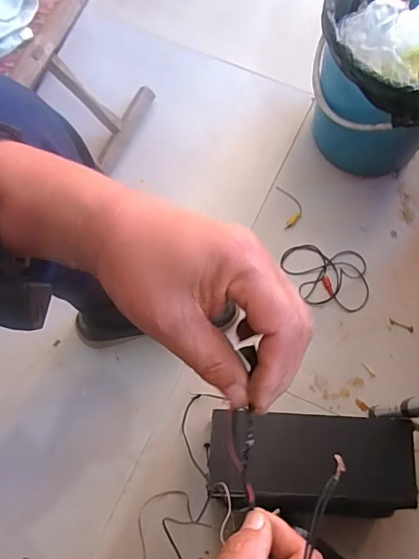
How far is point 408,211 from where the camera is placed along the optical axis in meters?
0.831

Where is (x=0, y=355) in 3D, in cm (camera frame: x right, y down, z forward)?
(-35.3, 13.0, 74.9)

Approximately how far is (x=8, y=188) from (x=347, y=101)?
626 mm

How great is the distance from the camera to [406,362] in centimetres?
72.6

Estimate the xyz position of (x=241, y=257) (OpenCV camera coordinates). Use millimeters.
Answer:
(15, -10, 212)

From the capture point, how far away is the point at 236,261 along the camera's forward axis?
8.32 inches

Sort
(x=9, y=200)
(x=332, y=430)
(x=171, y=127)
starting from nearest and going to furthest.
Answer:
1. (x=9, y=200)
2. (x=332, y=430)
3. (x=171, y=127)

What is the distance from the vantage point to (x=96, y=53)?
3.126 feet

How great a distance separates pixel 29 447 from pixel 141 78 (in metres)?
0.763

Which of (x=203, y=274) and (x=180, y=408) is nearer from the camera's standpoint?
(x=203, y=274)

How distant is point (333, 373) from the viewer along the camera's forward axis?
72.6 cm

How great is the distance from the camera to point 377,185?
85.3 centimetres

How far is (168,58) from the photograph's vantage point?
968 millimetres

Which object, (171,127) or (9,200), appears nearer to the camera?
(9,200)

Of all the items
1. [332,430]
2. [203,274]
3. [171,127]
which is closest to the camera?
[203,274]

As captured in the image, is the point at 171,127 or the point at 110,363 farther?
the point at 171,127

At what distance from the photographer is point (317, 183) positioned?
34.03 inches

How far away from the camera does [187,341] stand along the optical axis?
222 mm

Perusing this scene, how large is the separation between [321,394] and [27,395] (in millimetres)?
492

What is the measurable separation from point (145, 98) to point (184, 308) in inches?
30.65

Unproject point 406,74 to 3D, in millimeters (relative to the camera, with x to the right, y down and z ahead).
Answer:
(289, -297, 661)

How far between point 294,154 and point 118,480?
668 millimetres

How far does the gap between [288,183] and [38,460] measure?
2.163 ft
